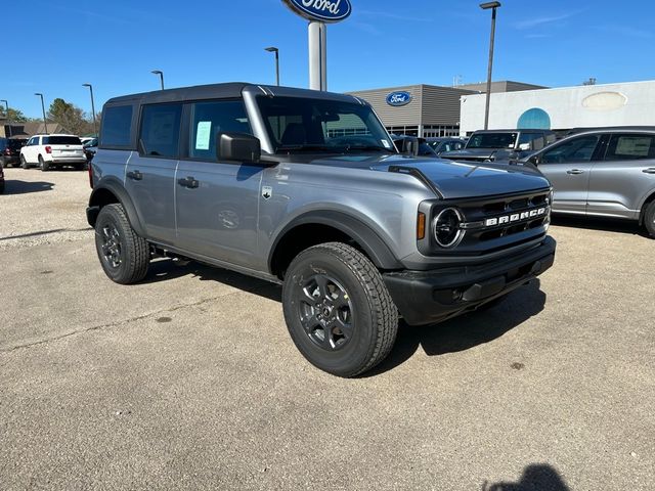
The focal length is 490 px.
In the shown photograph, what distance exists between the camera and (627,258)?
6.40m

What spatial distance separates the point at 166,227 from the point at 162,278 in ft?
4.03

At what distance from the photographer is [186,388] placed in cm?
320

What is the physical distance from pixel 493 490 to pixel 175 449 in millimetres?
1580

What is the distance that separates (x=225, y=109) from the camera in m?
4.04

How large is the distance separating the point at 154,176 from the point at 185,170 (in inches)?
20.6

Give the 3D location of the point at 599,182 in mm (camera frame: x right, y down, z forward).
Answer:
(4286, -993, 7805)

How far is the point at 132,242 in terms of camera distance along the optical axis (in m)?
5.07

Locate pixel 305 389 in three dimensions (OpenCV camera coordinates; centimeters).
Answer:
(-14, 92, 318)

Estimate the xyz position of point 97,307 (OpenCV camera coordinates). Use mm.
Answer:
(-2193, 591, 4723)

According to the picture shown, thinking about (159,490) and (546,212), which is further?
(546,212)

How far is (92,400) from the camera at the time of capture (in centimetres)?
304

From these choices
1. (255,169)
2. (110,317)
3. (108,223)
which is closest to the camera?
(255,169)

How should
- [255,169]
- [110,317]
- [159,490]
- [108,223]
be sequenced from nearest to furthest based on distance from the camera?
[159,490], [255,169], [110,317], [108,223]

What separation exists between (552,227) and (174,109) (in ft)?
21.9

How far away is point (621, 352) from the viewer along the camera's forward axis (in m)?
3.66

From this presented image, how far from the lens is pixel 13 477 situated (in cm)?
235

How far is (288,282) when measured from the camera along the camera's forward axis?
11.5 feet

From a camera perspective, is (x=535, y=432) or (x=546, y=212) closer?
(x=535, y=432)

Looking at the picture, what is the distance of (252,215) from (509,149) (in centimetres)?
933

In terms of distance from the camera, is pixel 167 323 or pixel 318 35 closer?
pixel 167 323

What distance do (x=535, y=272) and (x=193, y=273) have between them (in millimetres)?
3881

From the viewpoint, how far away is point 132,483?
7.60ft
